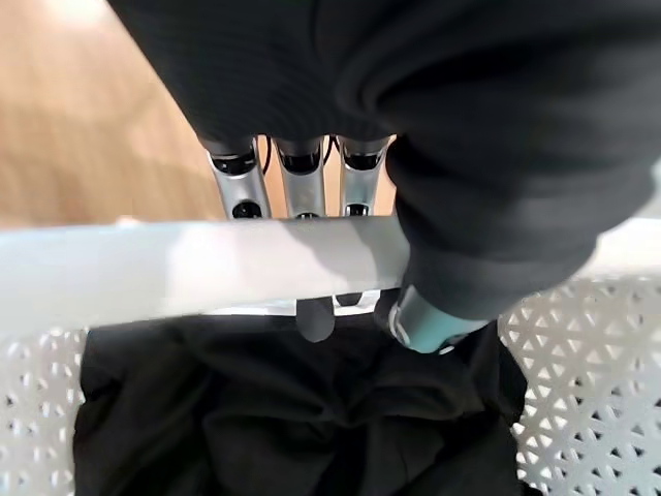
How far off is point (122,180) from whoever took this picture (cm)? No need to be exact.
roughly 20 cm
How far off is point (169,249) from whoever took this picture (cm)? No need to be exact.
roughly 8 cm
What distance separates point (169,249) from point (468,157) (cm)? No need to be exact.
roughly 7 cm
Estimate the distance between the camera and point (353,130). (in cm) No need to be exact.
roughly 8 cm
